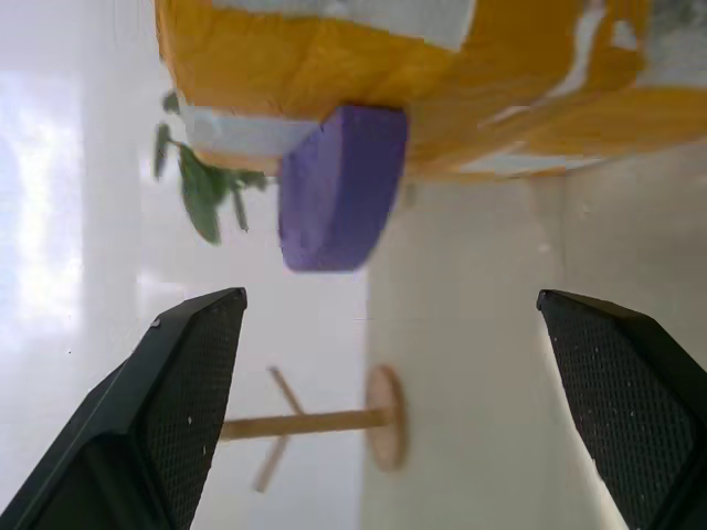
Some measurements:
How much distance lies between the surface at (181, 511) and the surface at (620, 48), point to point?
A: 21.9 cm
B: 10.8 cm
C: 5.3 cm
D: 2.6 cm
B
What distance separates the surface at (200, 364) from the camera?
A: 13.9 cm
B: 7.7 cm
B
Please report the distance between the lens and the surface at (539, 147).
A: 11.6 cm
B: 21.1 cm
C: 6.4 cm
A
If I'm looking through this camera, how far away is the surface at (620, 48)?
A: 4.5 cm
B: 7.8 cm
B
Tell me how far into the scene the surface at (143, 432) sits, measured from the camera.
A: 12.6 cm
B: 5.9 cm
B
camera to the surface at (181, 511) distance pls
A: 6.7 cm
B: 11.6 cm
A
